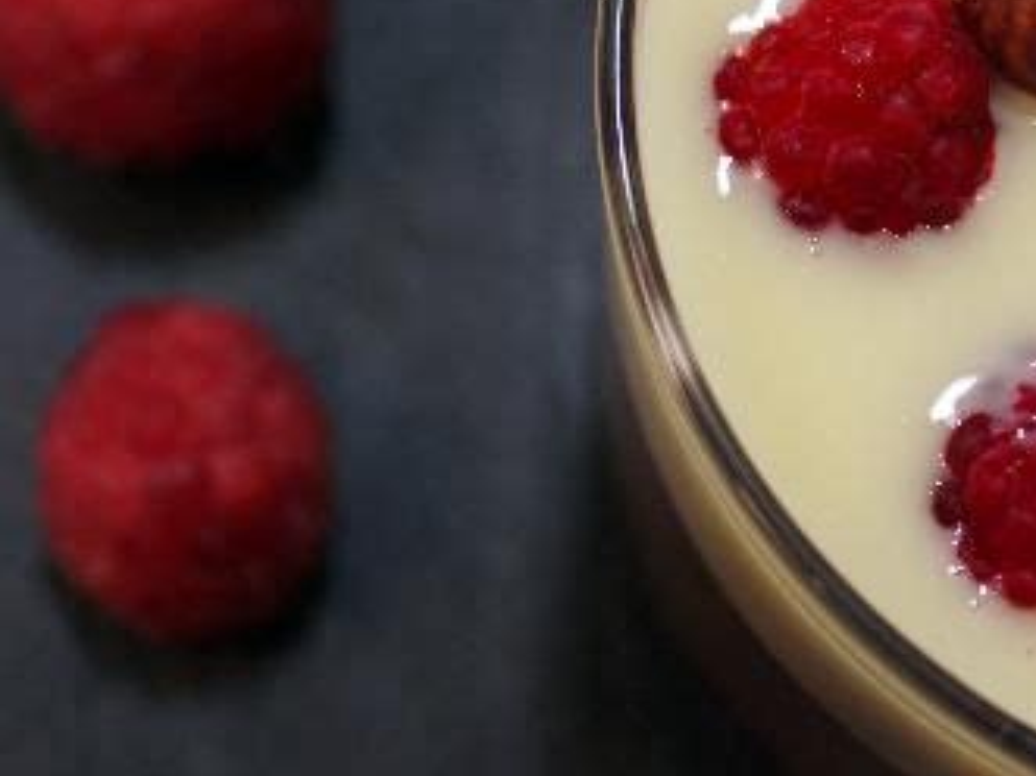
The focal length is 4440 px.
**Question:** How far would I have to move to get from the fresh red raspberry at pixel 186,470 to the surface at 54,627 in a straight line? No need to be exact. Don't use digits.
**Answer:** twenty-two millimetres

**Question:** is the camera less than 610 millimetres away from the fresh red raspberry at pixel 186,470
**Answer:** yep

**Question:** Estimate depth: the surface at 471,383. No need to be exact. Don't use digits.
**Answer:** two hundred ninety-five millimetres

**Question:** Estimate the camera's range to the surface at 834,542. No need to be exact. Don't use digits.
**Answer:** two hundred thirty-three millimetres

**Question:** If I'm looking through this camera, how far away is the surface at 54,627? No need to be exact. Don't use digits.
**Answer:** two hundred eighty-nine millimetres

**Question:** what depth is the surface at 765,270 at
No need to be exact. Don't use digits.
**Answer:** two hundred thirty-six millimetres

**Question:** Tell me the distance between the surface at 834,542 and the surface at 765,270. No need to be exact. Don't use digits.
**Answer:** fifteen millimetres

